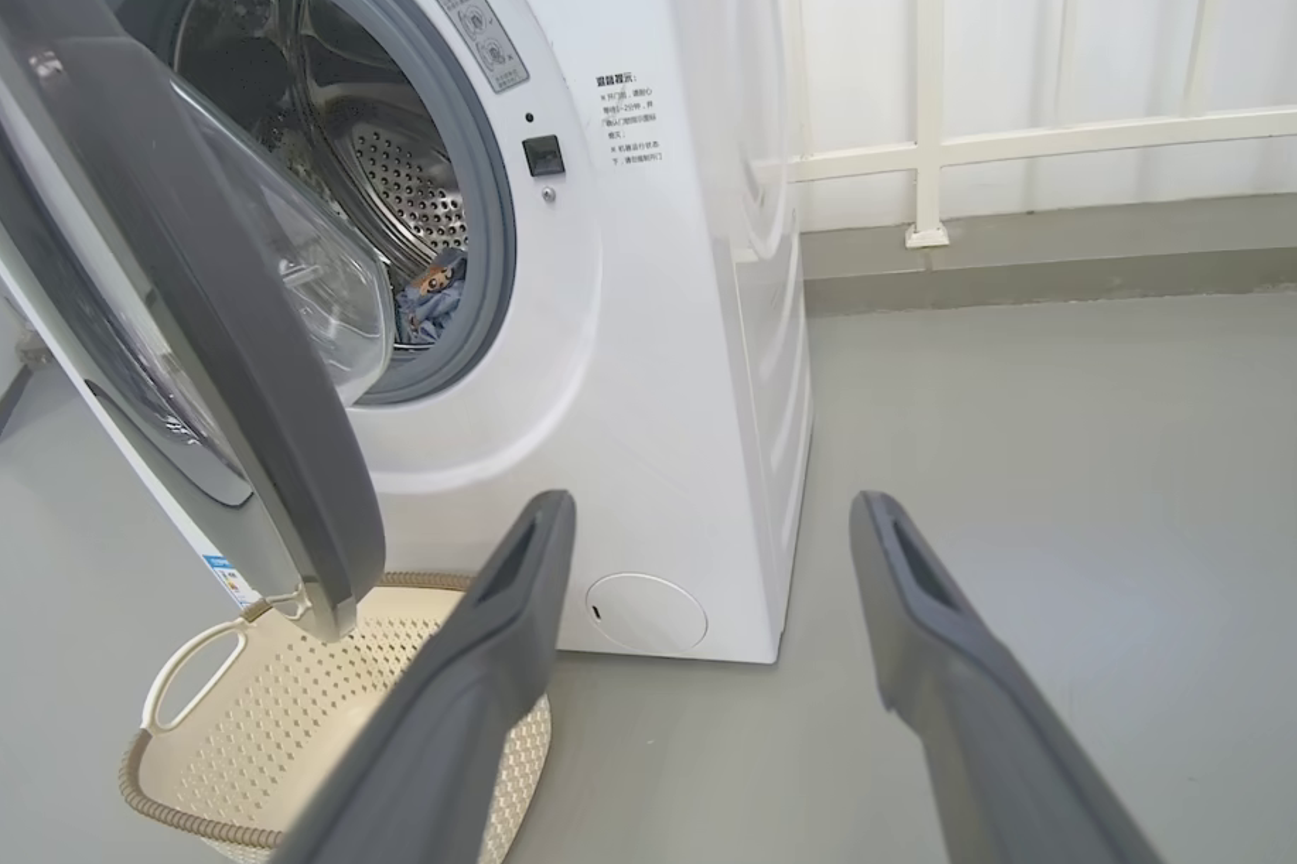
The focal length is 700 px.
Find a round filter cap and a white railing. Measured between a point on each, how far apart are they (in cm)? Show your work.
Round filter cap: pixel (645, 611), depth ~ 56.9 cm
White railing: pixel (1060, 130), depth ~ 107.4 cm
Difference across the image ~ 84.3 cm
Depth difference = 107.4 - 56.9 = 50.5 cm
Straight-line distance = sqrt(difference across the image**2 + depth difference**2) = sqrt(84.3**2 + 50.5**2) = 98.3 cm
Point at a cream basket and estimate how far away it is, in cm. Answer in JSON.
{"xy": [197, 796], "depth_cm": 50.9}
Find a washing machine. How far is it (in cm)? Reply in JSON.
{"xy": [661, 316], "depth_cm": 42.1}
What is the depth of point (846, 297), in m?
1.19
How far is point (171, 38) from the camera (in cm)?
45.5
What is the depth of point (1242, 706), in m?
0.49
